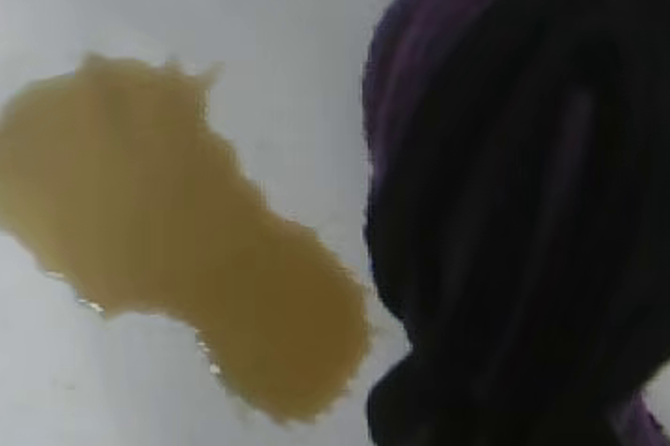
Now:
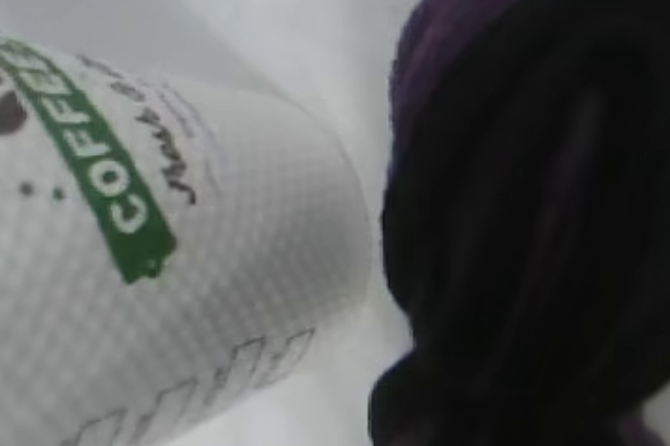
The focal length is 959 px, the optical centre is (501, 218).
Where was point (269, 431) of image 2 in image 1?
out of view
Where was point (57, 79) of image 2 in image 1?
out of view
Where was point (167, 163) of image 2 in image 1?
out of view
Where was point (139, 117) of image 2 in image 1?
out of view
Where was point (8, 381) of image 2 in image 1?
out of view
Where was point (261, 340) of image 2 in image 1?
out of view
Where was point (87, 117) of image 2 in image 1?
out of view
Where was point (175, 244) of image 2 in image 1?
out of view
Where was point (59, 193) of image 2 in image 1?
out of view
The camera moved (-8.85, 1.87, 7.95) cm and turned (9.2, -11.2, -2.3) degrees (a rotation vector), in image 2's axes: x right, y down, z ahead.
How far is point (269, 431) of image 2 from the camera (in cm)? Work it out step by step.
Same point in image 1: out of view, so can't triangulate
Estimated depth ≈ 18.9 cm
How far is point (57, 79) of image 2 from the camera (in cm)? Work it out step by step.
Same point in image 1: out of view, so can't triangulate
Estimated depth ≈ 12.9 cm
